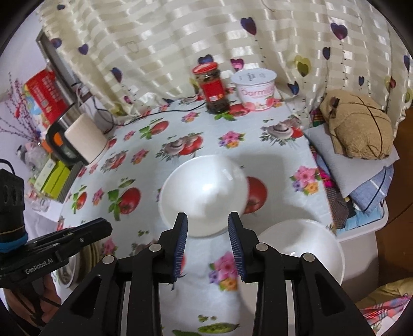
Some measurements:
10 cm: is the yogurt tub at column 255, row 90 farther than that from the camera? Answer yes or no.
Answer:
yes
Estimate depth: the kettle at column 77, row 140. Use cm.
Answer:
Its depth is about 41.2 cm.
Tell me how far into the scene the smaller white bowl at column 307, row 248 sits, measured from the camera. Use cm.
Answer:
Roughly 12.9 cm.
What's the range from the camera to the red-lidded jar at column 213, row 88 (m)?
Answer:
The depth is 0.345 m.
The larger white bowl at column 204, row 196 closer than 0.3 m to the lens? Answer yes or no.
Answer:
yes
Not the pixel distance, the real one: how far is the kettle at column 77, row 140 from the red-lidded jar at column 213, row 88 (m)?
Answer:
Approximately 0.479 m.
